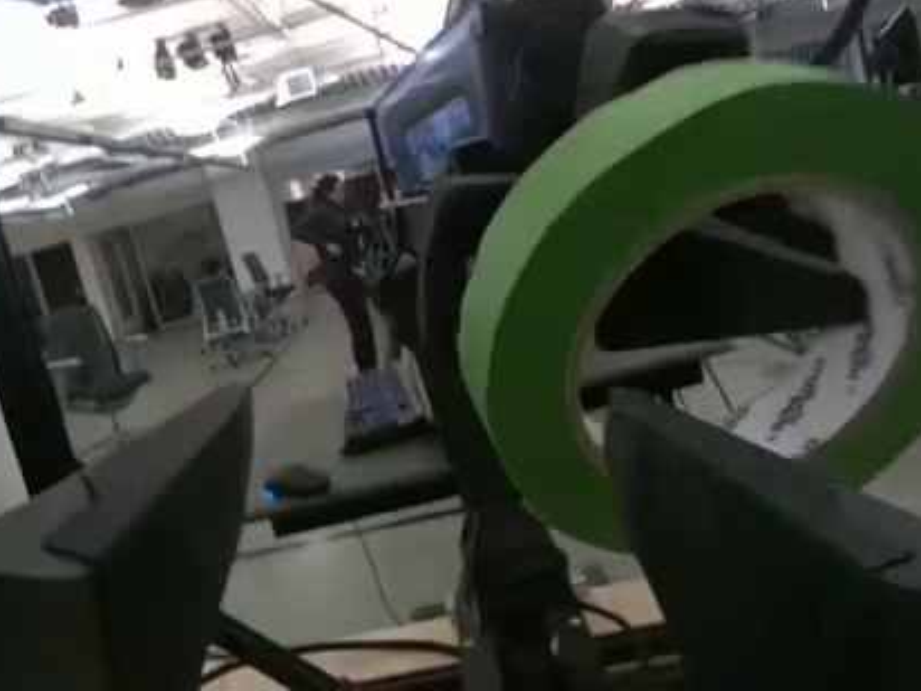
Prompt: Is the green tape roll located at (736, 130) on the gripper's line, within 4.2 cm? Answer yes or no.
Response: no

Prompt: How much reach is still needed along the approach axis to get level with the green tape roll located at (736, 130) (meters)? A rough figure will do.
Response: Moving straight along its axis, the tool tip reaches the level of the green tape roll located at (736, 130) after 0.04 m.

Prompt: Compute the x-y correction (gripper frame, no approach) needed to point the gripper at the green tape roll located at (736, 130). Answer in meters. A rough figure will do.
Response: To line the gripper up with the green tape roll located at (736, 130) in its own frame, it should move 0.06 m to the right and 0.04 m up.

